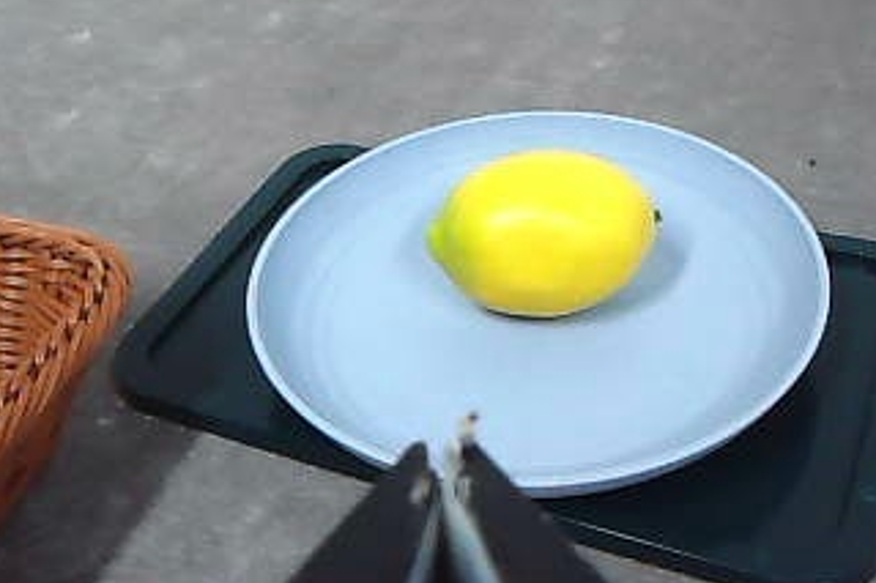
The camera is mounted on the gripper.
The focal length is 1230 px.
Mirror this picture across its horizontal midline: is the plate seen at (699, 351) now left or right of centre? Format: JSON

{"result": "right"}

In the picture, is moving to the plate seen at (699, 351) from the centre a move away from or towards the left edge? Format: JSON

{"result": "away from"}

